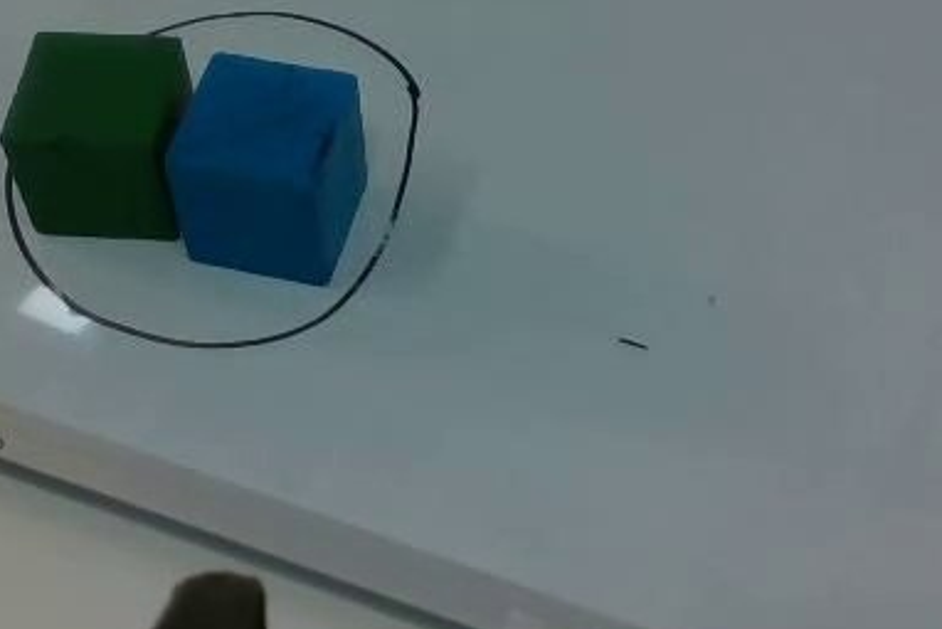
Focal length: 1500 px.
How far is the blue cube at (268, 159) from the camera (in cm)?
48.8
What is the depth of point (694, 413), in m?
0.45
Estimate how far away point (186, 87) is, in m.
0.49
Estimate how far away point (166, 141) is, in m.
0.48
